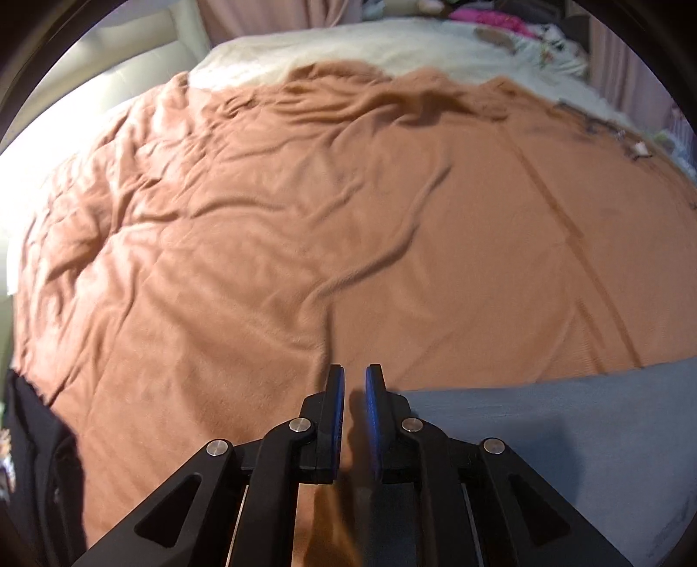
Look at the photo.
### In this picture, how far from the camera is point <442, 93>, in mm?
roughly 221 mm

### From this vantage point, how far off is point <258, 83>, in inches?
roughly 15.8 in

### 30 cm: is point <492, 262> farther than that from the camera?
nope

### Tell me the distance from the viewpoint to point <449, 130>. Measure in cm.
roughly 23.1 cm

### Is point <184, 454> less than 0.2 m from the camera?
yep

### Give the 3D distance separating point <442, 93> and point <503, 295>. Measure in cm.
roughly 24.1 cm

